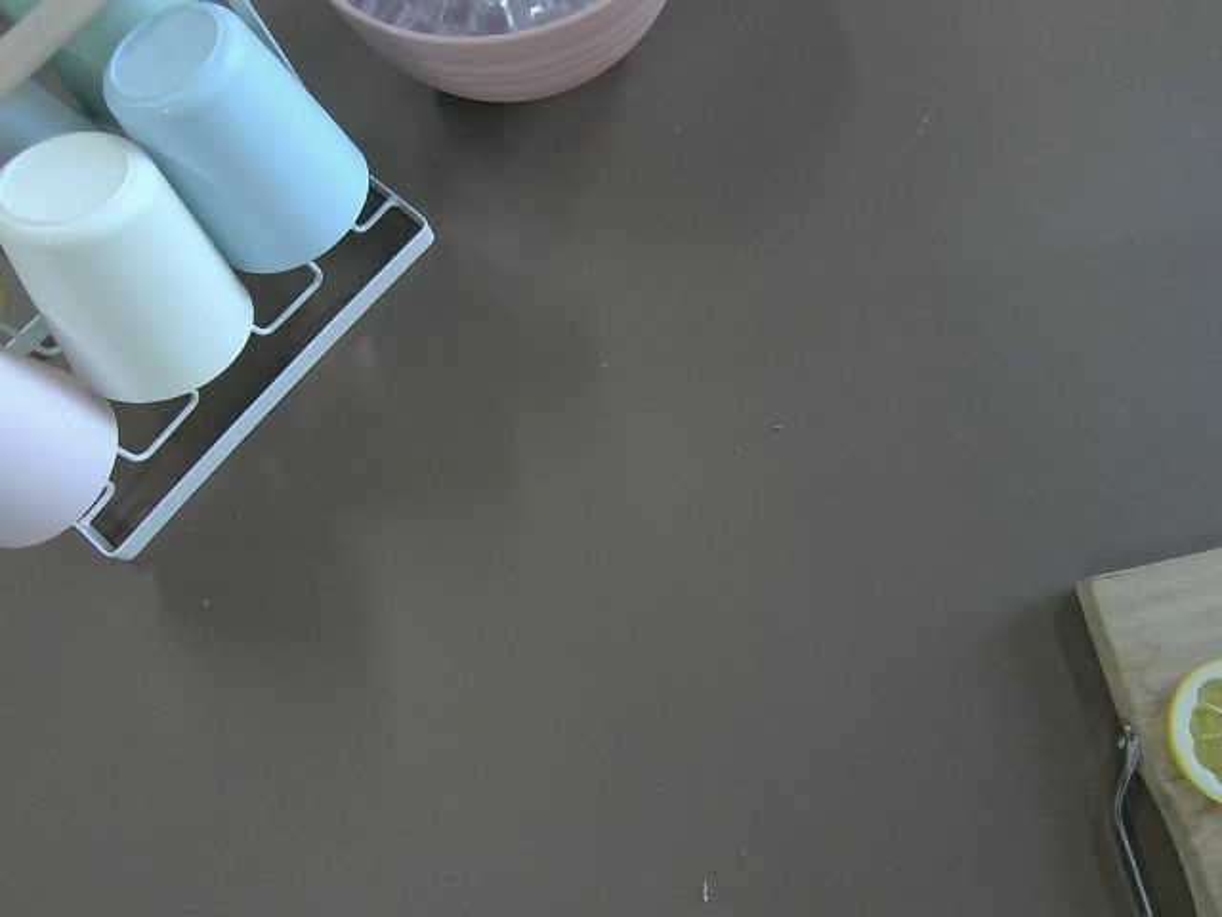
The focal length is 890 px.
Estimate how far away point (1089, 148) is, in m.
0.446
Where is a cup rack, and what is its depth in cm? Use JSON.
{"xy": [308, 306], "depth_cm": 45.5}
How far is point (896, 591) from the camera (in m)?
0.398
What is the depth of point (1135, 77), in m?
0.454
